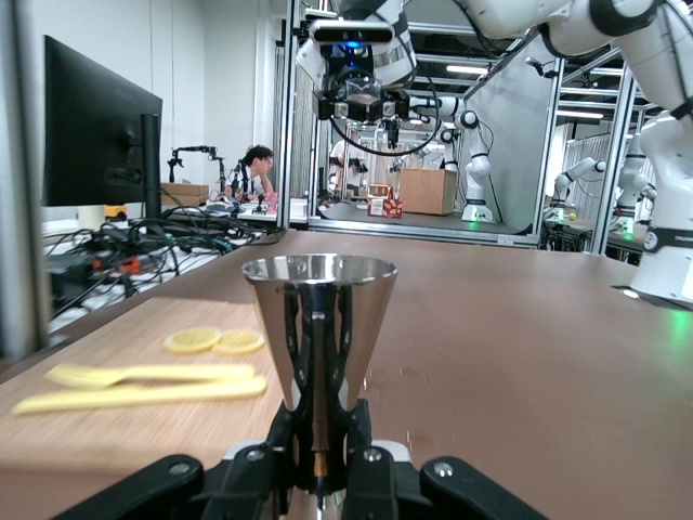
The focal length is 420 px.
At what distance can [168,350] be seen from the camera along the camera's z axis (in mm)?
410

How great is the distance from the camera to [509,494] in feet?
0.327

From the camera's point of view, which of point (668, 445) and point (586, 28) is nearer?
point (668, 445)

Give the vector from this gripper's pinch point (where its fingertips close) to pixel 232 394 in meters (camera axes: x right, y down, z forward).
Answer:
(-0.084, 0.042, 0.170)

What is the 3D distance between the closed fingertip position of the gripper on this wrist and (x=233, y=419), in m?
0.168

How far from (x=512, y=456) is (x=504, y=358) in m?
0.203

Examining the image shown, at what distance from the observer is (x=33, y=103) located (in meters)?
0.380

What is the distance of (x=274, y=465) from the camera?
11.7cm

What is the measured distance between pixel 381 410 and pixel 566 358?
286 mm

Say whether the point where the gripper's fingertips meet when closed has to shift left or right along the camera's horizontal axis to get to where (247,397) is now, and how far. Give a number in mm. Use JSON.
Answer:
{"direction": "left", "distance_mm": 72}

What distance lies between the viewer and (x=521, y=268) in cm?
116.0

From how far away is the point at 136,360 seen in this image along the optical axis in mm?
384

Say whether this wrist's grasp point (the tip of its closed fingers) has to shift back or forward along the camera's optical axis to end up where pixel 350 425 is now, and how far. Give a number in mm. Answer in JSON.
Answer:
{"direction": "back", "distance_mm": 26}

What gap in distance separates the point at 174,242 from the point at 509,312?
0.770 m

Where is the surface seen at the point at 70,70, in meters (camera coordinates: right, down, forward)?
(-0.562, -0.390, 0.837)

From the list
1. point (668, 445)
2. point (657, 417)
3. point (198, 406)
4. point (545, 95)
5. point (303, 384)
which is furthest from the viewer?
point (545, 95)

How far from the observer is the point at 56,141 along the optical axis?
2.675 feet

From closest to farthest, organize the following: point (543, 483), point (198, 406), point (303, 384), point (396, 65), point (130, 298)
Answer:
point (303, 384) < point (543, 483) < point (198, 406) < point (396, 65) < point (130, 298)

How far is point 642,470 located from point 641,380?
193 mm

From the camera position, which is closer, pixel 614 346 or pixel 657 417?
pixel 657 417

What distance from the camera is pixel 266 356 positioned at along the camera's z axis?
0.415 metres

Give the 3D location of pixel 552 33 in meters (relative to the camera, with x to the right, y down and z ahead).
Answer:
(0.289, -0.330, 0.592)

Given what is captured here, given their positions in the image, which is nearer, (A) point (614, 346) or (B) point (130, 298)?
(A) point (614, 346)

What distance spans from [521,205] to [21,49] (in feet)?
8.095

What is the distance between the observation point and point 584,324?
66.8 centimetres

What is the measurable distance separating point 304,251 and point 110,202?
0.497 m

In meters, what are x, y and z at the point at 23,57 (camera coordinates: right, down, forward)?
(-0.288, -0.182, 0.367)
